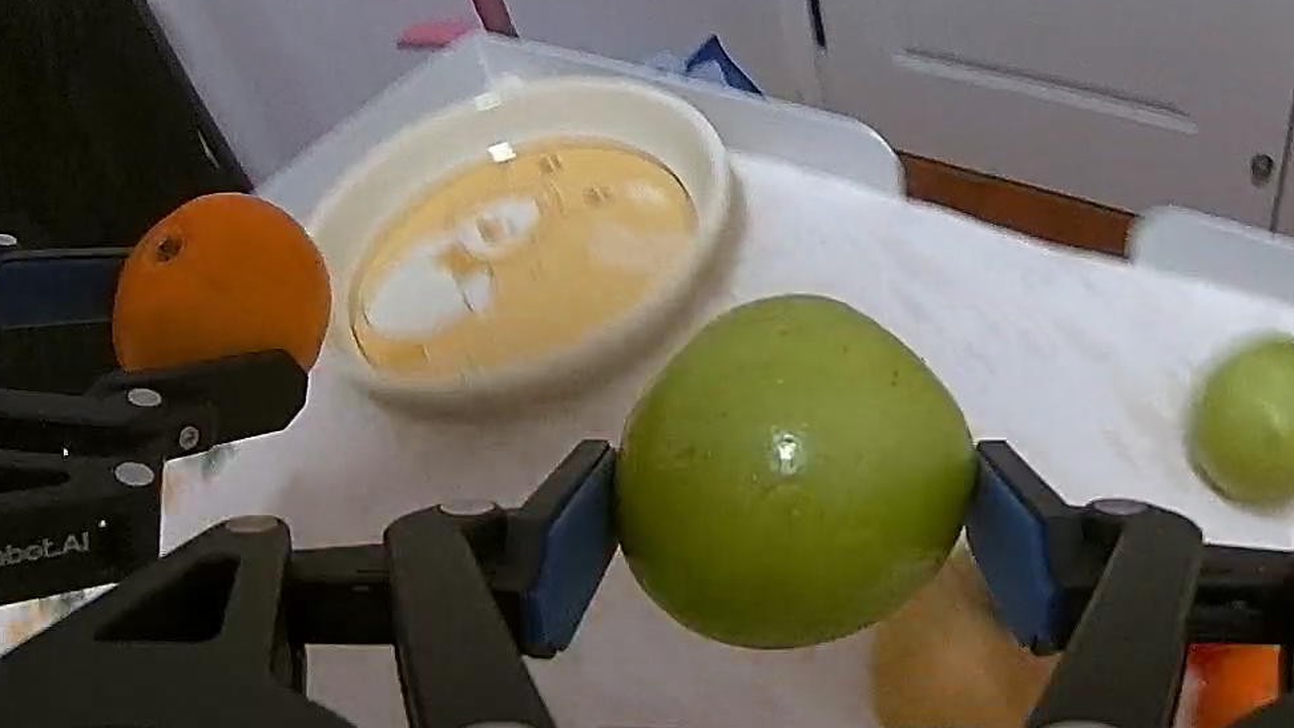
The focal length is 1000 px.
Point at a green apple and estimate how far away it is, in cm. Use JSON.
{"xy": [798, 462], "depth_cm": 11.7}
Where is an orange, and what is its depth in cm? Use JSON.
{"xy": [229, 276], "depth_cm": 19.7}
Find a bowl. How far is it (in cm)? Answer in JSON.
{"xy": [488, 131], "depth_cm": 48.8}
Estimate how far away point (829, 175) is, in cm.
43.6
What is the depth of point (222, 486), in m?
0.357
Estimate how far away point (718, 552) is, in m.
0.117
